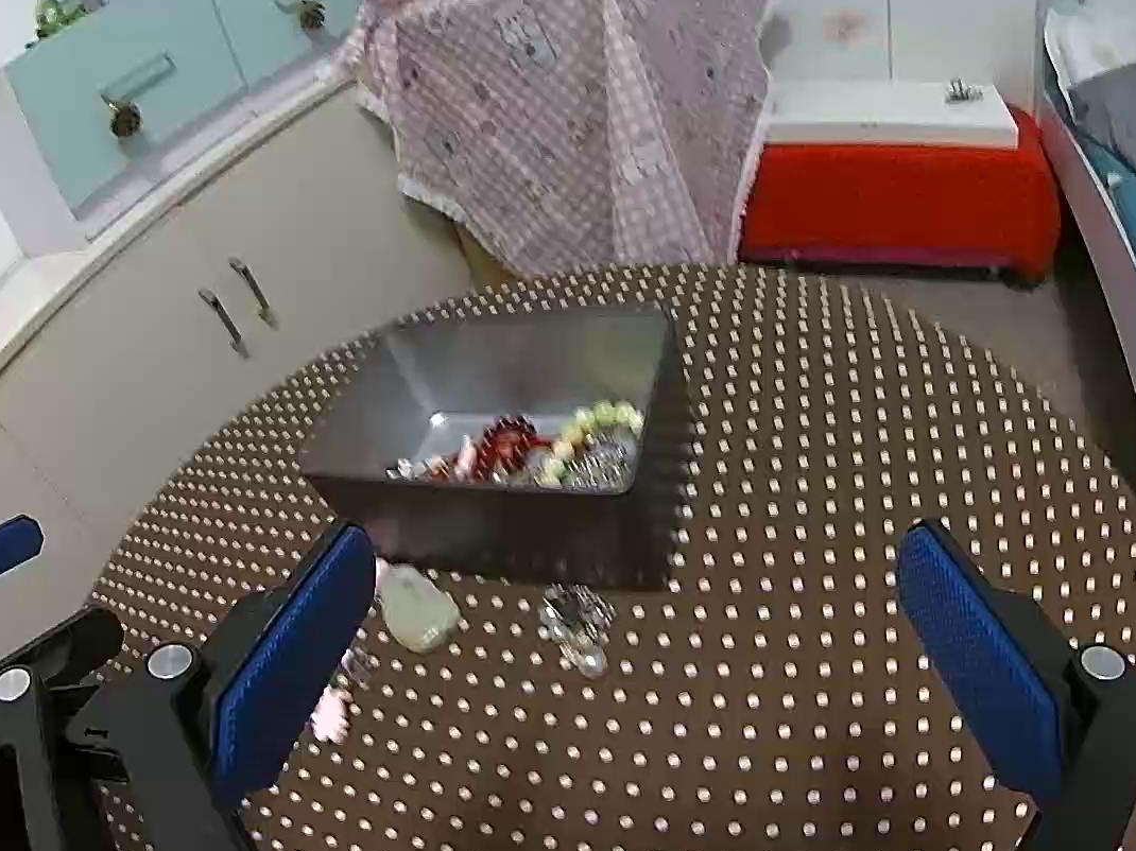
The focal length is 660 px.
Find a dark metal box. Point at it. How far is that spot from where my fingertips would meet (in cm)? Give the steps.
Where the fingertips would meet: pixel (638, 526), depth ~ 12.9 cm
Dark metal box: pixel (520, 534), depth ~ 23.0 cm
Forward = object depth - fingertip depth = 23.0 - 12.9 = 10.1 cm
Right of the fingertips ~ -4.2 cm
Down from the fingertips ~ 3.2 cm
Total distance = sqrt(forward**2 + right**2 + down**2) = sqrt(10.1**2 + (-4.2)**2 + 3.2**2) = 11.4 cm
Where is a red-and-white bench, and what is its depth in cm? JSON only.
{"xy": [897, 181], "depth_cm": 126.5}
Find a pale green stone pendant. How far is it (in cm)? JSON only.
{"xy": [419, 608], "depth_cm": 24.7}
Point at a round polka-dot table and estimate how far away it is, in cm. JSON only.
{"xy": [796, 767], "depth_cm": 17.8}
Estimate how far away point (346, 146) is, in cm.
99.1
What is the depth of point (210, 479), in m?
0.34
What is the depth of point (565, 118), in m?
0.98
